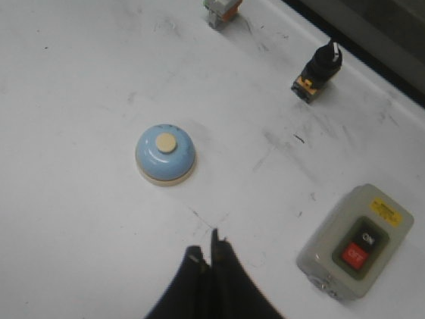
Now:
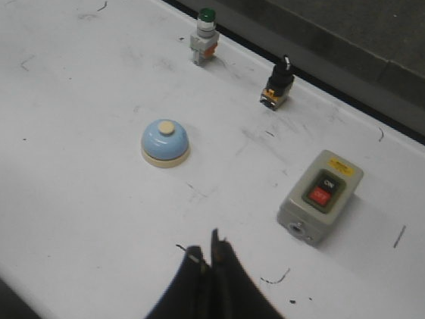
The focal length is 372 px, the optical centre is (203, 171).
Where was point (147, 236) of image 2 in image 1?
[139, 281]
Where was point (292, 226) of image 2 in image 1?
[314, 279]
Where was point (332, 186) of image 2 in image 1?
[372, 242]
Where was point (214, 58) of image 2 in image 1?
[236, 17]
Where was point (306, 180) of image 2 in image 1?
[340, 232]
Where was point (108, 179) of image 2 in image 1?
[94, 201]
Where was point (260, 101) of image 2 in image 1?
[292, 88]
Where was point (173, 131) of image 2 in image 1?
[176, 147]
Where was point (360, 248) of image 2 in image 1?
[392, 302]
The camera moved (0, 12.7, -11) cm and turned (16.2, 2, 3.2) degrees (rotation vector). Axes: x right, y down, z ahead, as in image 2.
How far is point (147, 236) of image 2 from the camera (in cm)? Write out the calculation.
Match in image 1: (139, 281)
Lens distortion: small
Corrected for the turn = (139, 281) rotated by (-16.2, -2, -3.2) degrees = (126, 415)
Disparity in y = 415 - 236 = 179 px
Pixels from centre = 415 - 171 = 244 px
Depth = (focal length * move down - pixels from centre * move ahead) / disparity = (372 * 12.7 - 244 * (-11)) / 179 = (4724.4 - (-2684)) / 179 = 7408.4 / 179 = 41.4 cm
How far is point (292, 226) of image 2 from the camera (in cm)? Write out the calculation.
Match in image 1: (314, 279)
Lens distortion: small
Corrected for the turn = (314, 279) rotated by (-16.2, -2, -3.2) degrees = (323, 398)
Disparity in y = 398 - 226 = 172 px
Pixels from centre = 398 - 171 = 227 px
Depth = (focal length * move down - pixels from centre * move ahead) / disparity = (372 * 12.7 - 227 * (-11)) / 172 = (4724.4 - (-2497)) / 172 = 7221.4 / 172 = 42.0 cm
